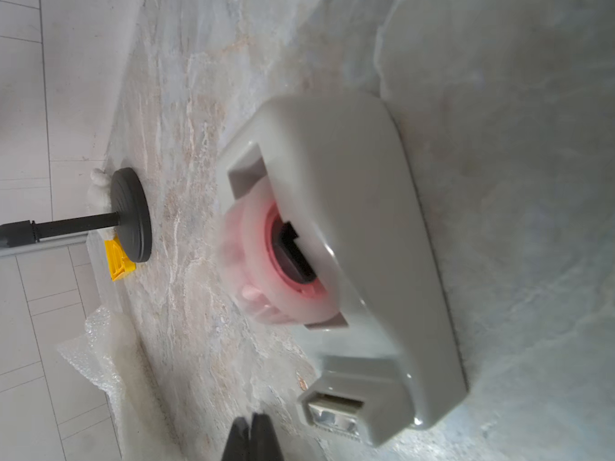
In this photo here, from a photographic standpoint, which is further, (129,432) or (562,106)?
(129,432)

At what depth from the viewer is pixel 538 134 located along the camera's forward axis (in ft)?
0.329

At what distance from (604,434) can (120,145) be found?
46.0cm

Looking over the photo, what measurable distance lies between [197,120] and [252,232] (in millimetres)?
167

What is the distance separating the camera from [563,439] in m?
0.106

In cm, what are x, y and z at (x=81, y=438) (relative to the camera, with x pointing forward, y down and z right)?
(68.0, 51.6, -59.8)

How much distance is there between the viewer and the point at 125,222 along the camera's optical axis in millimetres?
355

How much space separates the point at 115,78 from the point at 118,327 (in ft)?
1.192

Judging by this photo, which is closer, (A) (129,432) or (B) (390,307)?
(B) (390,307)

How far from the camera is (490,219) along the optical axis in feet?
0.362

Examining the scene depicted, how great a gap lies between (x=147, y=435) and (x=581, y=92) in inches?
20.78

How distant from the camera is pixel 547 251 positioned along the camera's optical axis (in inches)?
4.03

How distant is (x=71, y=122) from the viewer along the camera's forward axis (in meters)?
0.400

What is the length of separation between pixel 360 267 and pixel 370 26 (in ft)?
0.287

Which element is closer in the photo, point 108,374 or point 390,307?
point 390,307

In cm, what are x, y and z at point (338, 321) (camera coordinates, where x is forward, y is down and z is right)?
(11.7, 3.2, 1.1)

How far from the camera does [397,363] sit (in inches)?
4.26

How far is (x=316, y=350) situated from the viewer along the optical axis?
131 mm

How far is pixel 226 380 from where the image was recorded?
0.266m

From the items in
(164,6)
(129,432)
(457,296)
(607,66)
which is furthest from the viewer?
(129,432)

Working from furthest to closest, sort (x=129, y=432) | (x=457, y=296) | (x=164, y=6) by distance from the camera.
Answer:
(x=129, y=432) > (x=164, y=6) > (x=457, y=296)

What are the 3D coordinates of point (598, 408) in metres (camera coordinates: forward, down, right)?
(0.100, 0.047, 0.080)

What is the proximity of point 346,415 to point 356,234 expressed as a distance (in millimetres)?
58
